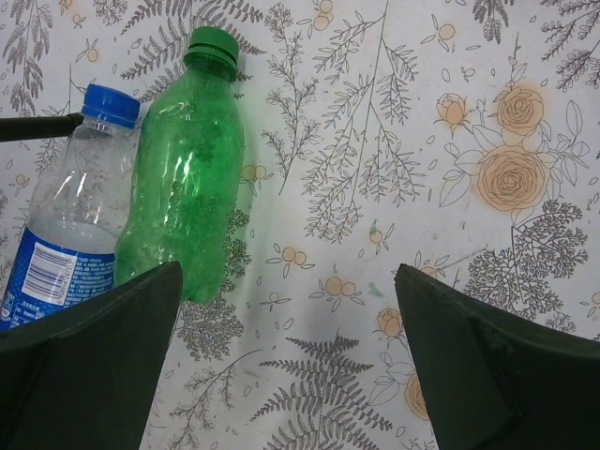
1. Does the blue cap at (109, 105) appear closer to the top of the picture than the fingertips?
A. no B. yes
B
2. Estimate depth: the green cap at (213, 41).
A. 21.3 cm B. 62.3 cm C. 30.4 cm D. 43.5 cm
A
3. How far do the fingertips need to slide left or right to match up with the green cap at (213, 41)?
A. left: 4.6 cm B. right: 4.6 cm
A
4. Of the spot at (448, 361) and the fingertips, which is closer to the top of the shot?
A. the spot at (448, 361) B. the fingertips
B
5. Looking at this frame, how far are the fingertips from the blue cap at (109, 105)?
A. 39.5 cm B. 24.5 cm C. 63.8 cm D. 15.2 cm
D
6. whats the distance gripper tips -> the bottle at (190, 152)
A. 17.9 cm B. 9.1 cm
B
